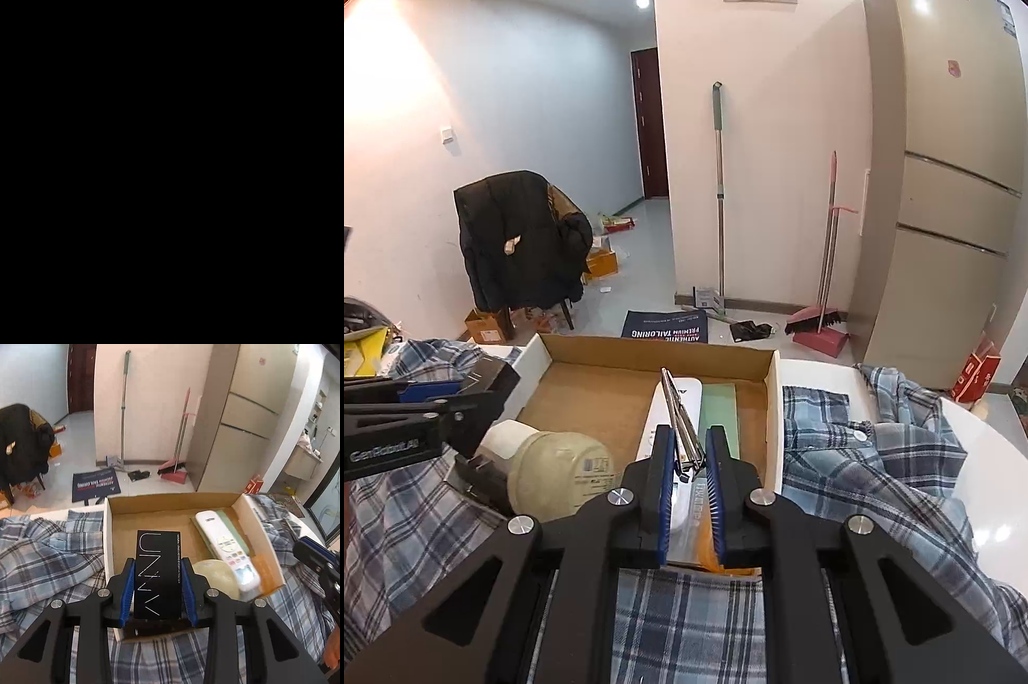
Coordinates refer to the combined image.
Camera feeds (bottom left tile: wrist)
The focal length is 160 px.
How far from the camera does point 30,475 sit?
33.43 inches

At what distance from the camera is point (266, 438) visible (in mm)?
1046

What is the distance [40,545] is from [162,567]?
17.0 cm

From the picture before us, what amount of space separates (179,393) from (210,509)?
4.304 ft

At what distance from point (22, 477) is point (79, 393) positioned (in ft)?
10.276

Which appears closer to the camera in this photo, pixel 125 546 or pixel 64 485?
pixel 125 546

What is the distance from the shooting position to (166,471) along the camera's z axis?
148.1 centimetres

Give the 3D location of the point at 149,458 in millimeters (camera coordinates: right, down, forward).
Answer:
(-206, -576, 1569)

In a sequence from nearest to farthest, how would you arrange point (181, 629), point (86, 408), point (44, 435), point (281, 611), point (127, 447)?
point (181, 629), point (281, 611), point (44, 435), point (127, 447), point (86, 408)

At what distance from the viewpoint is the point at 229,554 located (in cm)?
20.1

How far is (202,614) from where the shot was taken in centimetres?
6.4

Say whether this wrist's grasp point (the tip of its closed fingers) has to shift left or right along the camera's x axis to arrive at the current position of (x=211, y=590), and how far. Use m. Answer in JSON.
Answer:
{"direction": "right", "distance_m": 0.033}

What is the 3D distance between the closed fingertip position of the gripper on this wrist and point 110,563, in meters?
0.070

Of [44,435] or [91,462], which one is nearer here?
[44,435]

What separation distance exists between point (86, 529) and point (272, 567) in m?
0.293

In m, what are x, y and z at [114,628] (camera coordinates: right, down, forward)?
(-0.027, 0.056, 0.061)

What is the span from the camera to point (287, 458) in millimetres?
1312

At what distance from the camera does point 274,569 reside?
0.200 metres

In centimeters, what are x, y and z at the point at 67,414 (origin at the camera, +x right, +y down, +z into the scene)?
(-236.1, -243.7, 270.6)

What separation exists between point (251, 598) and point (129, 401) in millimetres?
1454

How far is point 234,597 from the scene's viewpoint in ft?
0.433

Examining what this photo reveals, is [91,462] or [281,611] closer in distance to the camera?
[281,611]

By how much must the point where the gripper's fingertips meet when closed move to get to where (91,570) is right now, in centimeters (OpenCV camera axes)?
(-9.1, 3.5, 5.5)

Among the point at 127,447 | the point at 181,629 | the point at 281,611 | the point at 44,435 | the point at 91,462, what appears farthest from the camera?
the point at 91,462

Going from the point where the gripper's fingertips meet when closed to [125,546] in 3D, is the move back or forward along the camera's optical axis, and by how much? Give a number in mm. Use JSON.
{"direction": "forward", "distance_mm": 82}

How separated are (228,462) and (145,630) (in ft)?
4.309

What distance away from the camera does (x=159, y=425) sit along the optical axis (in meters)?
1.309
